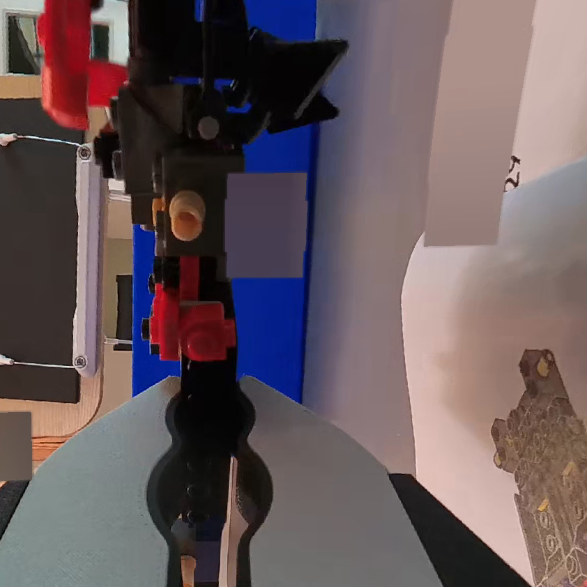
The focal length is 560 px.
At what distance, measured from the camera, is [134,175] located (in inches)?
3.94

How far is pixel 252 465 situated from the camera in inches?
3.73

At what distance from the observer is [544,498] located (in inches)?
4.99

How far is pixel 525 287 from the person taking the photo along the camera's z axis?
142mm

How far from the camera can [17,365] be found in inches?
20.57

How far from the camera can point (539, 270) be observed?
13.8 cm

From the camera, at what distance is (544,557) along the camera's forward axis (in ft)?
0.41

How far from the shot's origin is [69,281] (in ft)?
1.74
